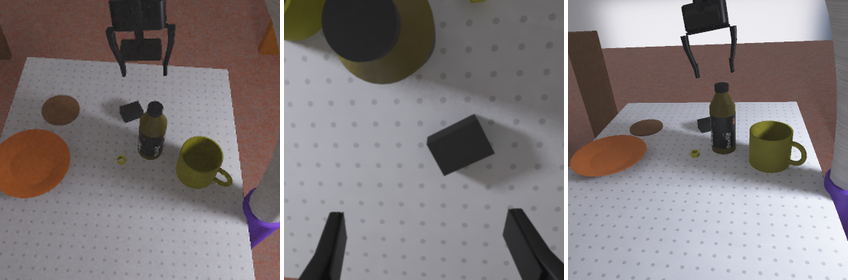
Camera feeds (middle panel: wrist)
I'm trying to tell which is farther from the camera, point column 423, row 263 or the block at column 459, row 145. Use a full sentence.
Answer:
Depth comparison of point column 423, row 263 and the block at column 459, row 145: the farther is point column 423, row 263.
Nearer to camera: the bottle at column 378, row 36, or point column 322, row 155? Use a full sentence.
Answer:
In the comparison between the bottle at column 378, row 36 and point column 322, row 155, the closer to the camera is the bottle at column 378, row 36.
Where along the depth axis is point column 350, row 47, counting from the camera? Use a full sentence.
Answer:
From the viewpoint of this photo, point column 350, row 47 is 0.113 m away.
